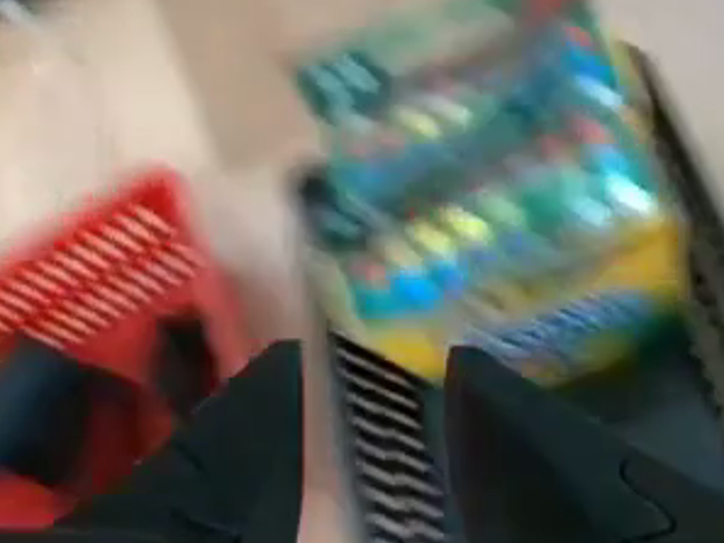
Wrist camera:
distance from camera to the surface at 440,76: 19.0 cm
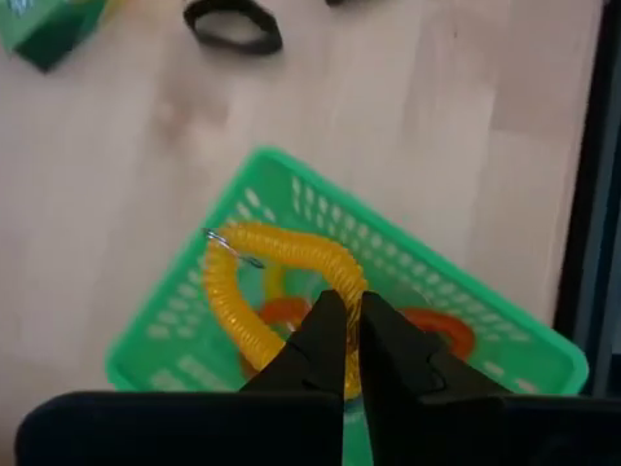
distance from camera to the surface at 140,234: 21.4 cm
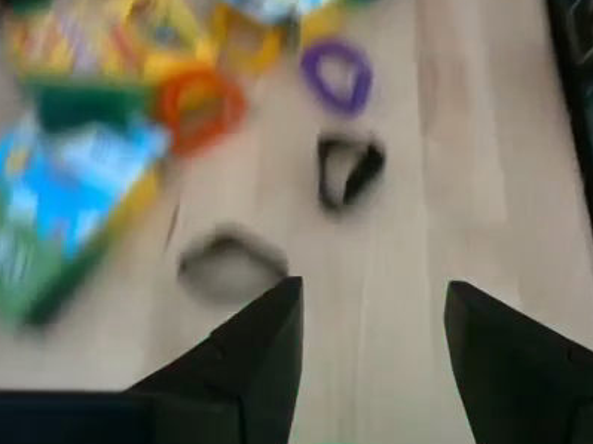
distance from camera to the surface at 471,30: 29.9 cm
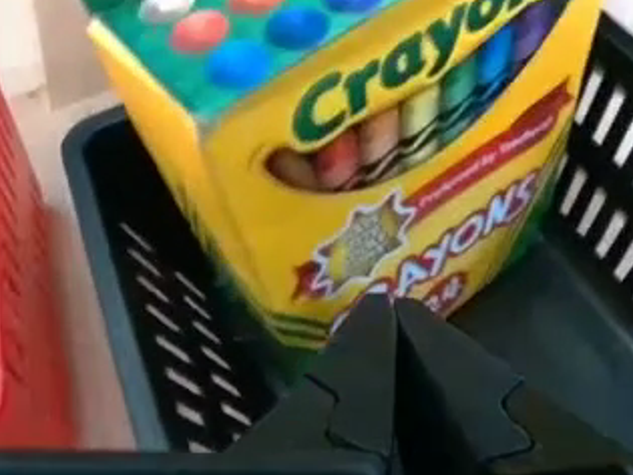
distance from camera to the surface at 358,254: 11.6 cm
